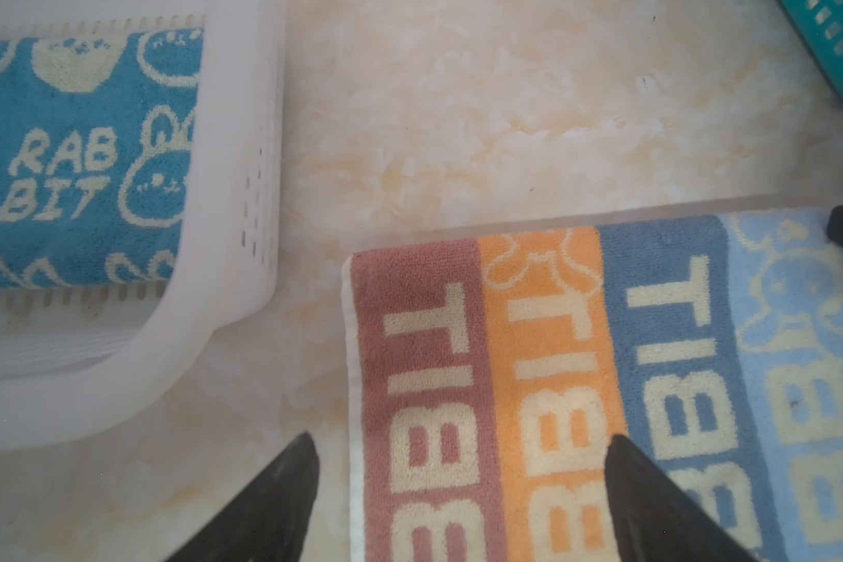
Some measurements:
- After a horizontal flip (left swapped with right), which half of the image would the lettered towel located at (85, 105) be in, right or left?
= right
- Gust hitting the lettered towel located at (85, 105) on its outward-facing side: would it move right or left in the photo?
= right
- Which way should the gripper drift, left or right, to steer clear of the white basket located at (143, 329)?
= right
- Which side edge, left or right, would the white basket located at (143, 329) leave the frame through if it took the longest horizontal path out?
= right
